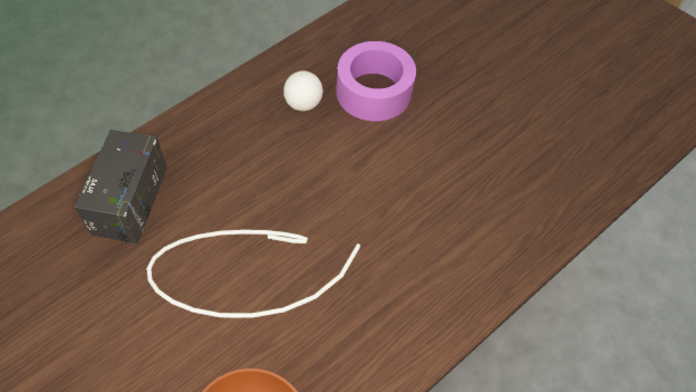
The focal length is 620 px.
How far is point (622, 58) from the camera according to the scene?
39.85 inches

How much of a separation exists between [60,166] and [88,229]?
4.112 ft

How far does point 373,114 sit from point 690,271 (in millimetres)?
1321

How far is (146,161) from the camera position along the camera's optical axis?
2.542 ft

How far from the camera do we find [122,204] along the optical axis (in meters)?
0.737

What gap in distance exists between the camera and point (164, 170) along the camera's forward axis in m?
0.845

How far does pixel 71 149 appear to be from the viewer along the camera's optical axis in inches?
75.84

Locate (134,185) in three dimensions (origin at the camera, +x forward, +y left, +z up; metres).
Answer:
(0.753, 0.265, 0.013)

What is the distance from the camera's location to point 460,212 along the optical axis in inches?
33.16

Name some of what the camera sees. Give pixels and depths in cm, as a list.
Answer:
- box (122, 187): 75.1 cm
- ball (302, 91): 88.0 cm

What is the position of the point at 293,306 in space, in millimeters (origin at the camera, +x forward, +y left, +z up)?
(749, 66, -135)

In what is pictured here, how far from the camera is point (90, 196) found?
0.742 meters

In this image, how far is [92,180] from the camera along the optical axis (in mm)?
754

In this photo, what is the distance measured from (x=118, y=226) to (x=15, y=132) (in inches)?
57.51
